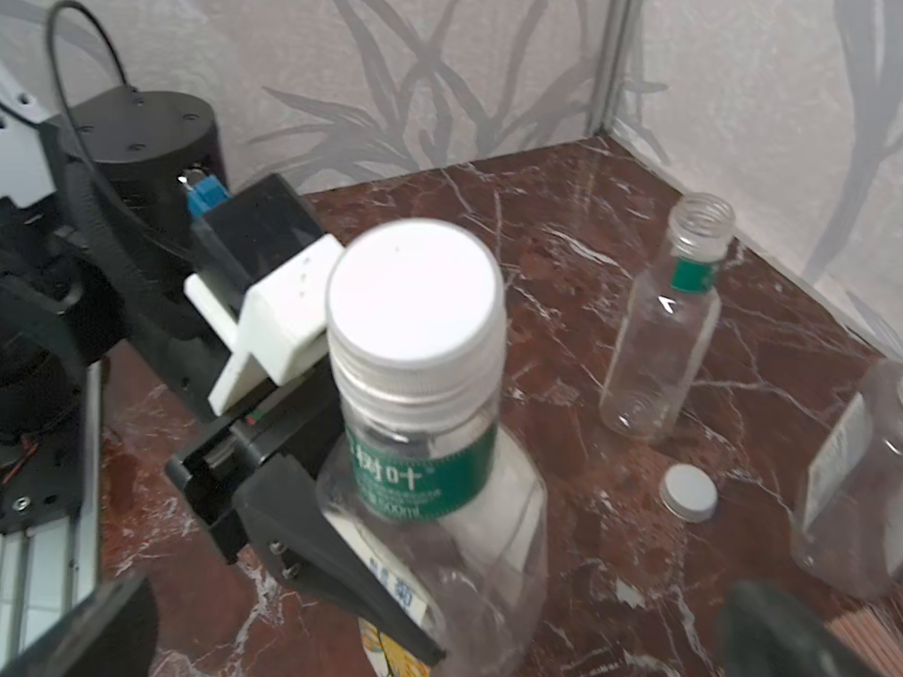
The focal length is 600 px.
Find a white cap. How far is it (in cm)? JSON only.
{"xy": [413, 287], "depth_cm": 13.1}
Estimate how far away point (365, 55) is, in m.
0.781
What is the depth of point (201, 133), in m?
0.239
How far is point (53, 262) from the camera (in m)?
0.303
